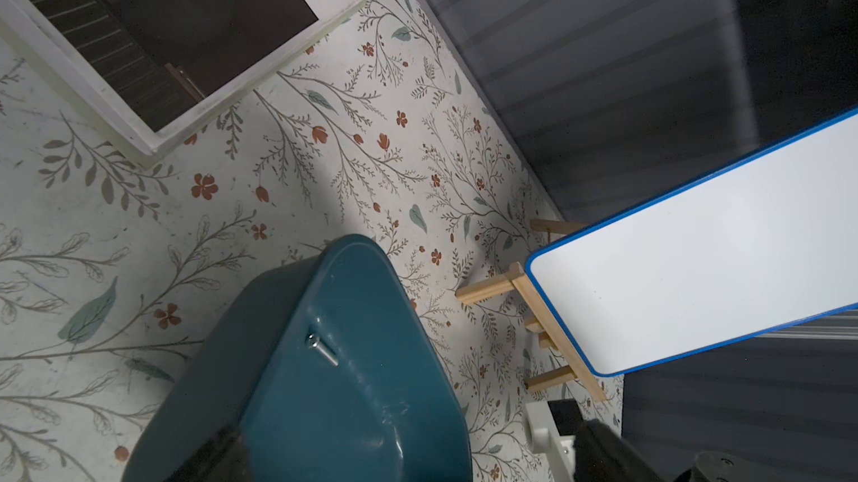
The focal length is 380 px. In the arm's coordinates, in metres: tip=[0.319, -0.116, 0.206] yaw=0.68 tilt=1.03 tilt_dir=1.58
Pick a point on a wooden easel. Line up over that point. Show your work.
Wooden easel: pixel (539, 301)
Where the gripper would land: (177, 383)
Gap right in the picture ~ 0.287 m
Gap up in the picture ~ 0.056 m
Picture right, in the arm's axes = (cos(yaw), sin(yaw)) = (cos(0.68), sin(0.68)) = (0.778, 0.629)
Picture up, in the arm's axes = (-sin(yaw), cos(yaw)) = (-0.629, 0.778)
Move = gap right * picture right + gap up * picture up = 0.287 * (0.778, 0.629) + 0.056 * (-0.629, 0.778) = (0.188, 0.224) m
Target = tip + move = (0.319, -0.116) + (0.188, 0.224) = (0.507, 0.108) m
Length of the move = sqrt(0.188**2 + 0.224**2) = 0.292 m
Lined up to begin with (within 0.02 m)? 0.292 >= 0.02, so no
